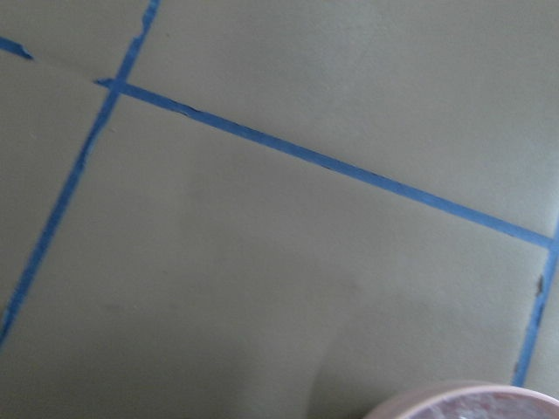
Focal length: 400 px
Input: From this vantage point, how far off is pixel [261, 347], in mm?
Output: 325 mm from the camera.
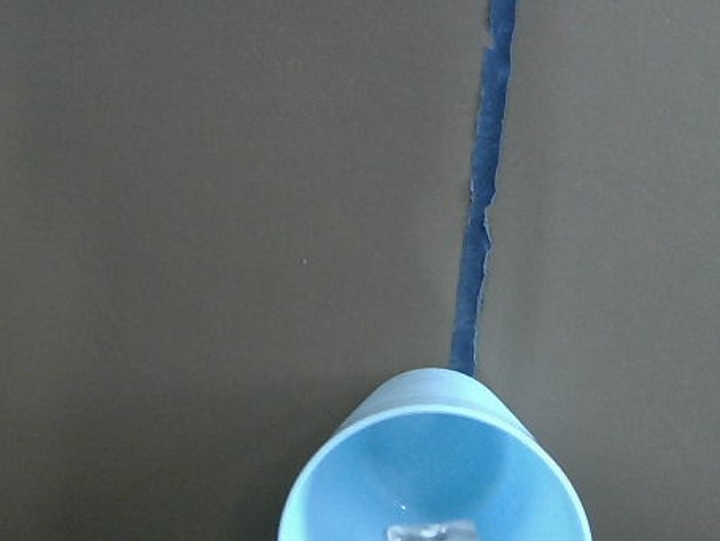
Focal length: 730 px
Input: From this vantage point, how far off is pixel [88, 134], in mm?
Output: 264 mm from the camera.
